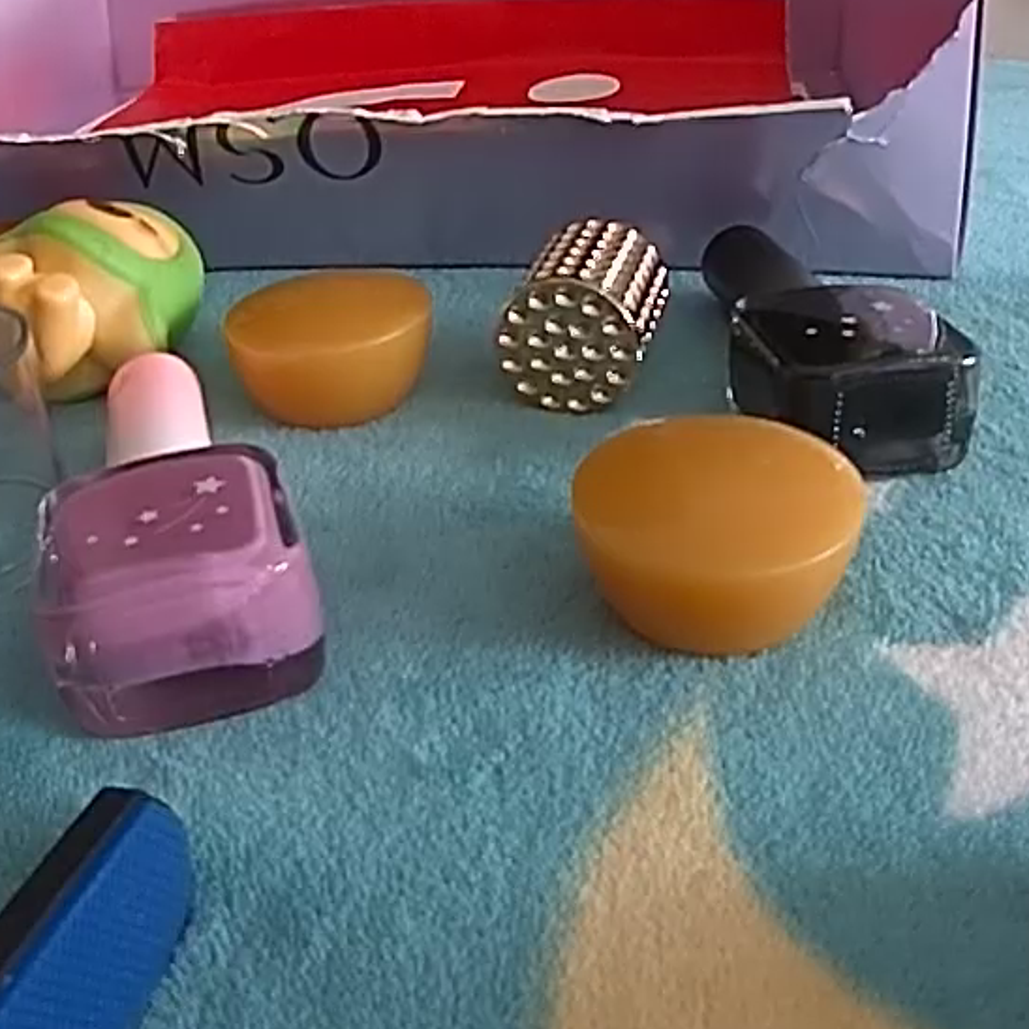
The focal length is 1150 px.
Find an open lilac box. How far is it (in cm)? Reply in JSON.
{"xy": [855, 192], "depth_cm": 22.9}
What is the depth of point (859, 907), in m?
0.106
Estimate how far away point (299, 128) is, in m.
0.215
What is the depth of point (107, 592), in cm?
11.9
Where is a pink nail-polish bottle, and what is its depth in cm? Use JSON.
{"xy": [179, 577], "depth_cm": 12.1}
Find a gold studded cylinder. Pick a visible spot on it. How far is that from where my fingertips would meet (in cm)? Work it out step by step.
Where the fingertips would meet: at (678, 795), depth: about 12.9 cm
Gold studded cylinder: at (586, 314), depth: about 18.3 cm
Ahead = object depth - fingertip depth = 18.3 - 12.9 = 5.4 cm
Right of the fingertips: about -1.4 cm
Down from the fingertips: about -6.3 cm
Distance = sqrt(ahead^2 + right^2 + down^2) = sqrt(5.4^2 + (-1.4)^2 + (-6.3)^2) = 8.4 cm
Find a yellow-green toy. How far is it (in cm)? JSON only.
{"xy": [94, 286], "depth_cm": 18.0}
